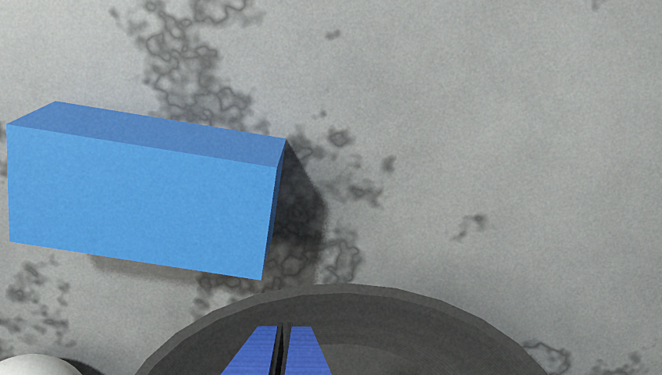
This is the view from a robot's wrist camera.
[INFO] depth at the spot at 606,287: 7.3 inches
[INFO] depth reading for the spot at 94,141: 5.7 inches
[INFO] the block seen at 143,188 to the spot at 293,42 straight line: 2.2 inches
[INFO] dist the spot at 514,132 to the spot at 428,148: 1.0 inches
